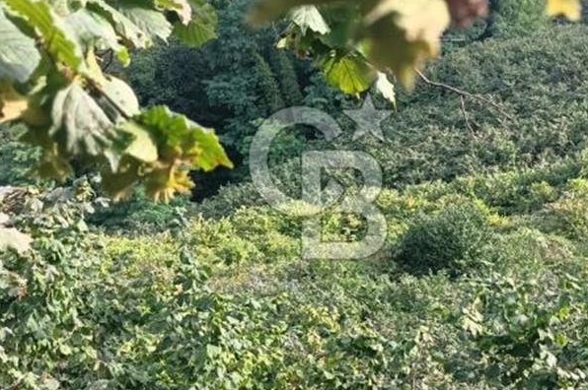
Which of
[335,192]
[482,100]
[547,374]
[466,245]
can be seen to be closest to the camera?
[482,100]

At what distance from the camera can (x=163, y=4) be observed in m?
1.10

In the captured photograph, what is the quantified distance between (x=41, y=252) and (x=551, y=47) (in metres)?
15.4

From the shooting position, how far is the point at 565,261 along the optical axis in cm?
877

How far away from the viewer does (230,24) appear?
66.2 feet

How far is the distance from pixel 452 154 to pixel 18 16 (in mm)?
14215

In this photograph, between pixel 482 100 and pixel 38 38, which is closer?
pixel 38 38

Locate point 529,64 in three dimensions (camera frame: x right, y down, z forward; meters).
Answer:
(4.62, -2.57, 16.98)

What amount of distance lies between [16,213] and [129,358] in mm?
849

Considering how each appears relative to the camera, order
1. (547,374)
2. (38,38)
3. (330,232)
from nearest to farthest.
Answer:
(38,38) < (547,374) < (330,232)

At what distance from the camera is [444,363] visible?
317cm

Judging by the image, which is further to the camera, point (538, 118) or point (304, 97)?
point (304, 97)

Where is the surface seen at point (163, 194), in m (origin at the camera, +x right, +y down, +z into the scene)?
(-0.11, 0.00, 0.75)

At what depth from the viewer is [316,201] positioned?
13314mm

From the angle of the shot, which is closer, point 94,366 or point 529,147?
point 94,366

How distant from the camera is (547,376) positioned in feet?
9.05

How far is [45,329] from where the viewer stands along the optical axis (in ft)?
10.7

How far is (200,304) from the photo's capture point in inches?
132

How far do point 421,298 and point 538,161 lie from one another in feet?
21.7

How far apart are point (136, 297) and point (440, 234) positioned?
6.25 meters

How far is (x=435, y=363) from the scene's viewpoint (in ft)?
11.4

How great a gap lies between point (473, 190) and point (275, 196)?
321 cm

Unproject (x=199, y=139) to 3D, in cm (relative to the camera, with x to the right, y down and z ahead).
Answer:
(-8, -5, 71)
